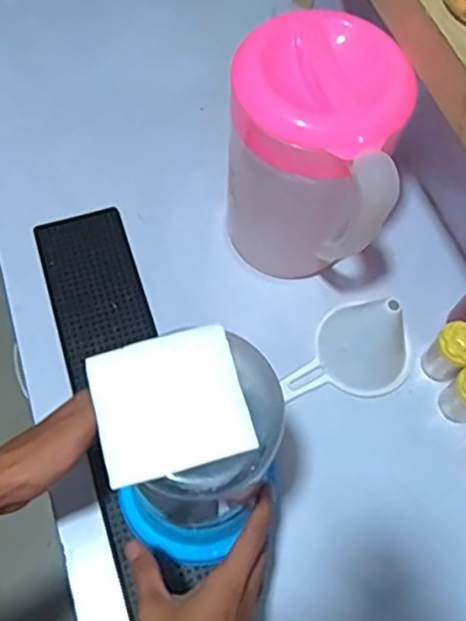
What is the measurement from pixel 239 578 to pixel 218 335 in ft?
0.590

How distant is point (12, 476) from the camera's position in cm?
44.3

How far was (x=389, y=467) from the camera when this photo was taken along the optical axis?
2.152 ft

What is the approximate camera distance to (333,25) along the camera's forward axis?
1.650 feet

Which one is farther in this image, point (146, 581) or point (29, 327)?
point (29, 327)

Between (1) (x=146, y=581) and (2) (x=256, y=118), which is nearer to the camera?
(1) (x=146, y=581)

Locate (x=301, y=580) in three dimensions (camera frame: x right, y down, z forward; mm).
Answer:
(61, 239, 585)

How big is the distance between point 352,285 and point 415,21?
0.310 meters

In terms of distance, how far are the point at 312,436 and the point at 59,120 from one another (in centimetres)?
54.5

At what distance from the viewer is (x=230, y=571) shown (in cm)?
45.1

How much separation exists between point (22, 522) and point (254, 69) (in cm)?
103.1

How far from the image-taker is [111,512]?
595 millimetres

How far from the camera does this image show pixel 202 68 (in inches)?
32.72

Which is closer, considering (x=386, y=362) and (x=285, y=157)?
(x=285, y=157)

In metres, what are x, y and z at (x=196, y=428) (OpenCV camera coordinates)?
(-0.021, 0.067, 0.369)

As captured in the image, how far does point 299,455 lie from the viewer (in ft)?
2.088

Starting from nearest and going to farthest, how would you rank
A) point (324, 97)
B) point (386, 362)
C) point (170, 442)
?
point (170, 442), point (324, 97), point (386, 362)

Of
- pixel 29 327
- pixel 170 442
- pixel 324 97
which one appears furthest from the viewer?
pixel 29 327

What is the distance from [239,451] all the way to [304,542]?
10.70 inches

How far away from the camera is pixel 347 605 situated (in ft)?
1.905

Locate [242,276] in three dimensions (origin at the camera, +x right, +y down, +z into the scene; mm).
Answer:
(11, -39, 714)

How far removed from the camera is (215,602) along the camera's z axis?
440 mm

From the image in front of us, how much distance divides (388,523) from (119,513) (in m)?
0.255
